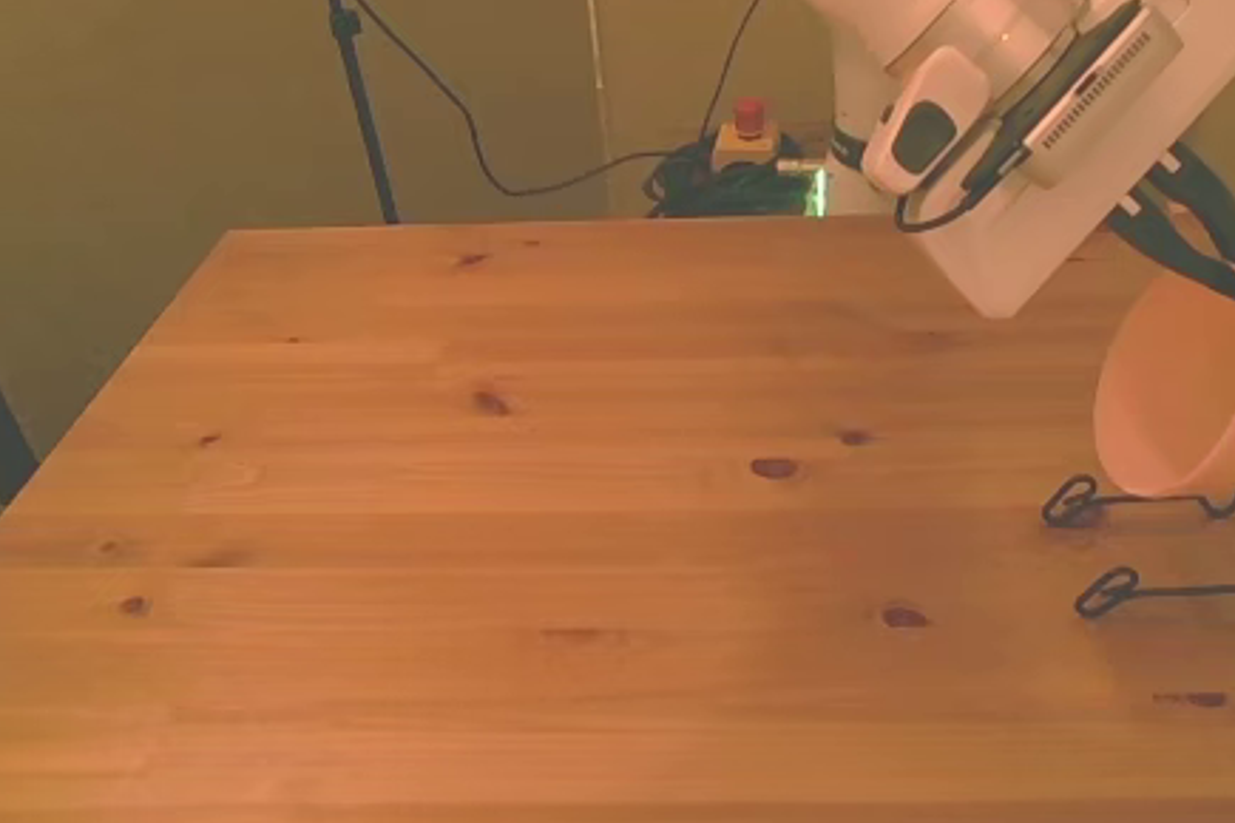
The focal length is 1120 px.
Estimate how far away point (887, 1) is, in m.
0.503
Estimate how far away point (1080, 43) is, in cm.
51.3
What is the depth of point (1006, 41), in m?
0.493
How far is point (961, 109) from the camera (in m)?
0.506
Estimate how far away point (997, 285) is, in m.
0.535
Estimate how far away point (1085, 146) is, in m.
0.525
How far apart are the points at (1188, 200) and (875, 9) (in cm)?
17.6
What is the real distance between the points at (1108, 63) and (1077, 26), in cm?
2.3
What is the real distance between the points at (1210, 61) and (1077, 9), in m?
0.071
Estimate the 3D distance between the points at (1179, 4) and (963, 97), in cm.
11.3
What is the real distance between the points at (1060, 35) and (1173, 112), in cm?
7.3
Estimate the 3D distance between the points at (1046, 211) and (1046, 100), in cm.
5.3
